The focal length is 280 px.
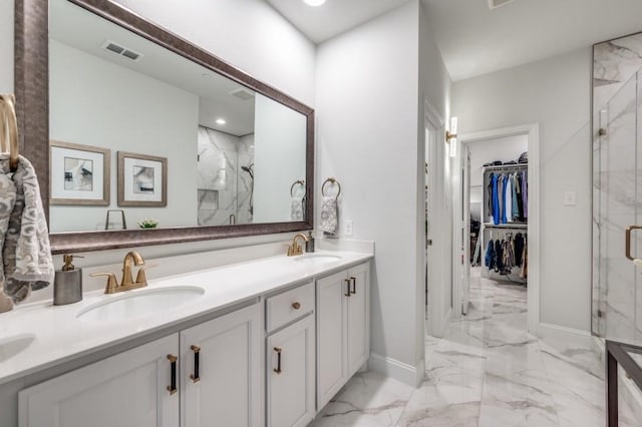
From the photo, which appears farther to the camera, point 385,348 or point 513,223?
point 513,223

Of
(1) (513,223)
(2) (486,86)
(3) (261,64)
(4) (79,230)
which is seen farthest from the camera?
(1) (513,223)

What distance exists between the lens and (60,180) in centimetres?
108

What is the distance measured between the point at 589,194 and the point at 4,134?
369 cm

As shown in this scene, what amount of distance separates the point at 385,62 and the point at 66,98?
1.86 metres

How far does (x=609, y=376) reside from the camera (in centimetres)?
108

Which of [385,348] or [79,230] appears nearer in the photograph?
[79,230]

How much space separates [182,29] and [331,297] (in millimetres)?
1648

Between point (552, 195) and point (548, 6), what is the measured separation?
1589mm

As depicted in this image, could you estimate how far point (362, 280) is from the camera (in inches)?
75.7

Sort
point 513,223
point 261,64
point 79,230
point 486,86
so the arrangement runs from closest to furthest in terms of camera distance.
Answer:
point 79,230
point 261,64
point 486,86
point 513,223

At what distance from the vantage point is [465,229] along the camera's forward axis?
127 inches

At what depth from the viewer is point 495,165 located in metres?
4.67

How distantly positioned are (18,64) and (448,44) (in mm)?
2841

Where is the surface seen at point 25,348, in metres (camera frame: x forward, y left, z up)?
(0.67, 0.71, -0.32)

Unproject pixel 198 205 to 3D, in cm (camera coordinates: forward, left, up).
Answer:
(156, 69, 4)

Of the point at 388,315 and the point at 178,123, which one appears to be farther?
the point at 388,315

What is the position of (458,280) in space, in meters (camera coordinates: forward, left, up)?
(3.03, -1.50, -0.72)

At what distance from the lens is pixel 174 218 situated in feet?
4.73

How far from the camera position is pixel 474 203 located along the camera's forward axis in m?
6.06

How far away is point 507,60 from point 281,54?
89.5 inches

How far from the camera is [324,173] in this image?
91.7 inches

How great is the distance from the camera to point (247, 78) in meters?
1.80
